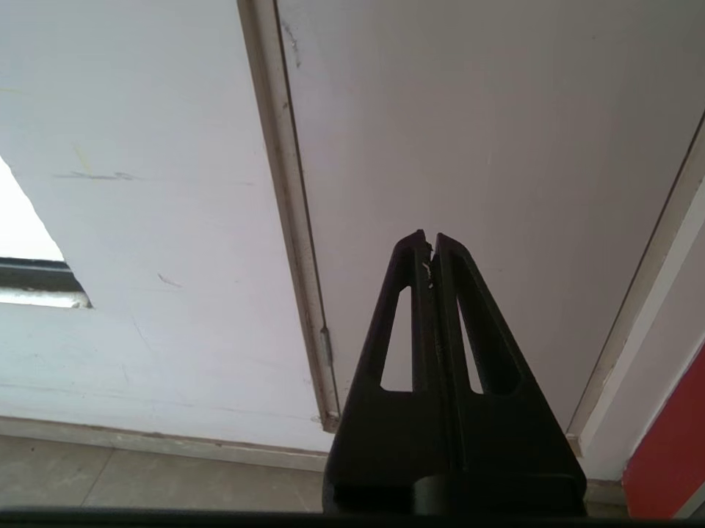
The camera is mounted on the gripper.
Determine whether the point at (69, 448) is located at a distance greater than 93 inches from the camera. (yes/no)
no
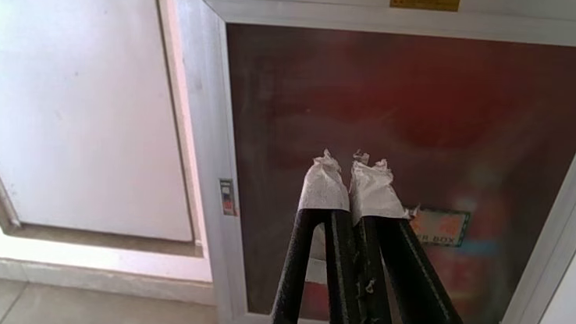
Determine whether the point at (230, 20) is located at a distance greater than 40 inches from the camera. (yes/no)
no
